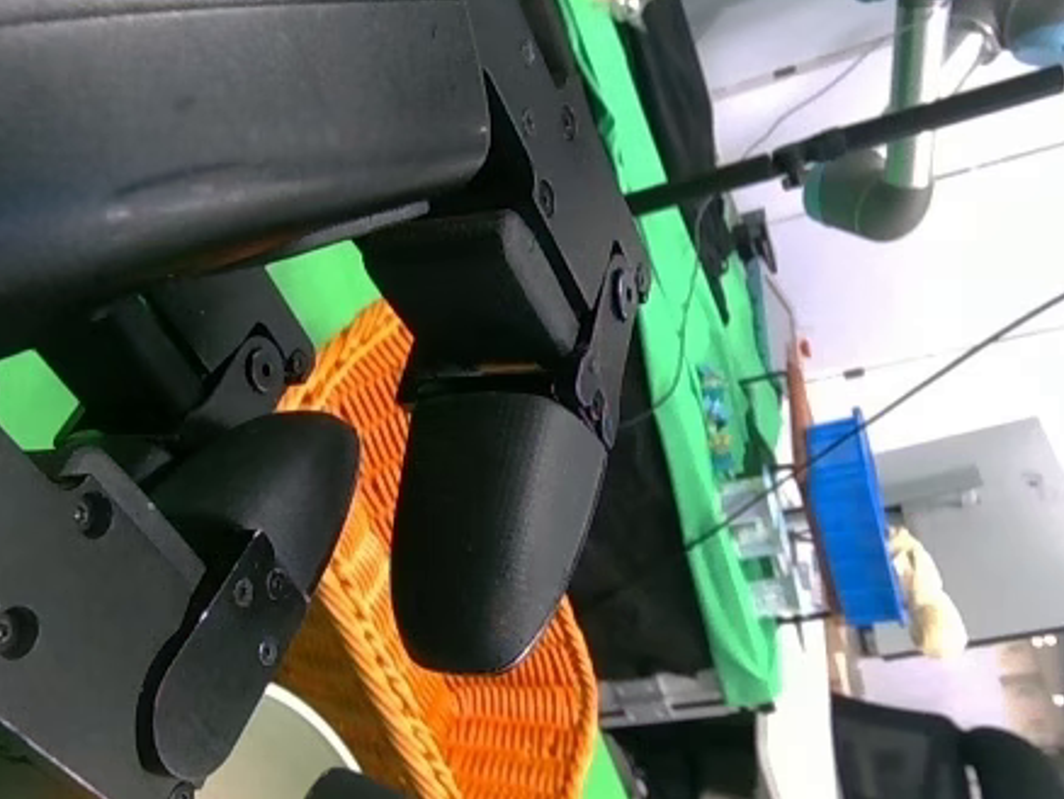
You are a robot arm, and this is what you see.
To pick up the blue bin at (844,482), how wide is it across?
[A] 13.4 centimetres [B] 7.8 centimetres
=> B
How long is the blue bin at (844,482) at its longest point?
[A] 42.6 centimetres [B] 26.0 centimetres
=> B
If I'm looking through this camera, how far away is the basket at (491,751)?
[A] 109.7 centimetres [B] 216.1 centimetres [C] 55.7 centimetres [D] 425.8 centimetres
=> C
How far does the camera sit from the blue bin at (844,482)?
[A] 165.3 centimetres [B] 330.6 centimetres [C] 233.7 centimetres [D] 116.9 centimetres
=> D
